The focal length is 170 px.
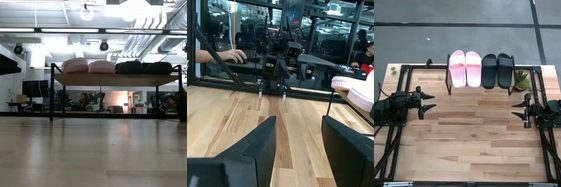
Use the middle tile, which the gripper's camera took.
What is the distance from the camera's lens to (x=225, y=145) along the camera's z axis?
38.6 centimetres

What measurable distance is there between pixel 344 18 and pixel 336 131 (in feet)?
12.460

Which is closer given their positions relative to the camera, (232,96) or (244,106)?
(244,106)

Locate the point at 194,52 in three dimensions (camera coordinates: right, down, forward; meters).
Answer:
(-0.358, -0.170, 0.710)

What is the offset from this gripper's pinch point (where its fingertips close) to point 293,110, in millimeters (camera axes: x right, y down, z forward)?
(36, 46, 521)

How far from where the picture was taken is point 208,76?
0.842 meters

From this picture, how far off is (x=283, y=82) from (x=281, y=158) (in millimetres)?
475

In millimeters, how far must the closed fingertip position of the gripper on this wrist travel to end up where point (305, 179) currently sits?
263

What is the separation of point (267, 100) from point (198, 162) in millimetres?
662

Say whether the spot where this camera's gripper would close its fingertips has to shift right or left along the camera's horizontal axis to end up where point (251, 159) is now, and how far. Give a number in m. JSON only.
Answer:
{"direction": "left", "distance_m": 0.024}

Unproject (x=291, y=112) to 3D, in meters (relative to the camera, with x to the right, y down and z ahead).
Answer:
(0.040, 0.069, 0.616)

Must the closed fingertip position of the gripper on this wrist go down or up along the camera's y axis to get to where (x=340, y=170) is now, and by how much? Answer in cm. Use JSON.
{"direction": "down", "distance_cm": 1.8}

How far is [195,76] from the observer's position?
74.8 cm

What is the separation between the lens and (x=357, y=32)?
11.121 ft

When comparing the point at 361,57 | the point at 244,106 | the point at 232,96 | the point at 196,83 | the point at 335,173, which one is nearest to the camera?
the point at 335,173

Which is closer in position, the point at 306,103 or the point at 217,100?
the point at 217,100

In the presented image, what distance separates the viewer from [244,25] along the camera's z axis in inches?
131.55

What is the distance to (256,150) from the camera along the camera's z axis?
63mm

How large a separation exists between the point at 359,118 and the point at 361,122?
37mm

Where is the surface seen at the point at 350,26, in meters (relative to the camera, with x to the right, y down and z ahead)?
(1.433, -1.357, 3.358)

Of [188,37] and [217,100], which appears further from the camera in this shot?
[188,37]

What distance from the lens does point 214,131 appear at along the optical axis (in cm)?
43.1

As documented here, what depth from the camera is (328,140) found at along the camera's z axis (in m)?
0.092

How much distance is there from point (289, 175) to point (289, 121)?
0.746 feet

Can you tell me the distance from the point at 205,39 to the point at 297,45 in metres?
0.386

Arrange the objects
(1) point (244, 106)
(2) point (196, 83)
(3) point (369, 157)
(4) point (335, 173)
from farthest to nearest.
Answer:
(2) point (196, 83), (1) point (244, 106), (4) point (335, 173), (3) point (369, 157)

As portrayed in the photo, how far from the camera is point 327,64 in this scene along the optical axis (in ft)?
3.592
